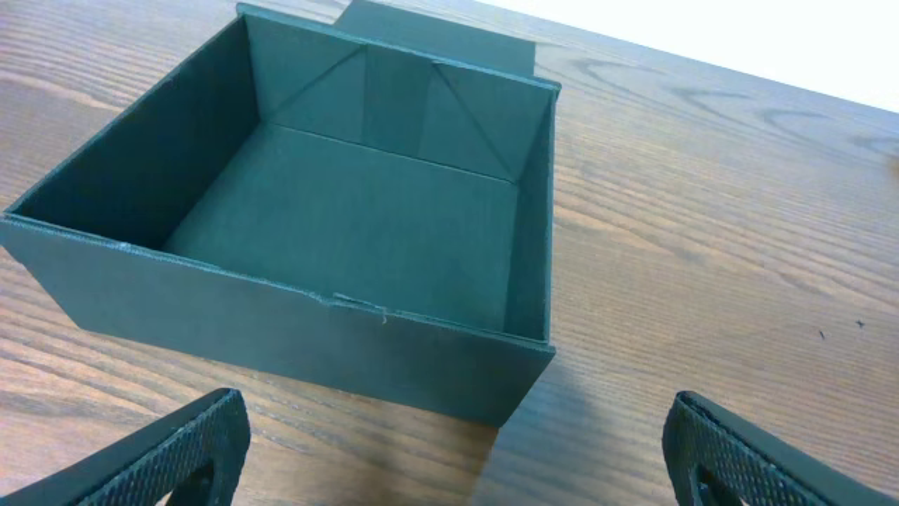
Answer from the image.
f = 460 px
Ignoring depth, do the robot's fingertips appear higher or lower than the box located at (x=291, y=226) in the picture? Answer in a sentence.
The robot's fingertips are lower in the picture.
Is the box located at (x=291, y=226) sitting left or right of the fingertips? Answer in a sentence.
The side of the gripper that the box is on is the left.
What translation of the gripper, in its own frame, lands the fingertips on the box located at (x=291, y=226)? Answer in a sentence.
The hand-frame displacement from the fingertips to the box located at (x=291, y=226) is 96 mm to the left, 34 mm down and 181 mm forward.
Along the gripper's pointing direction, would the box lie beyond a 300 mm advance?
No
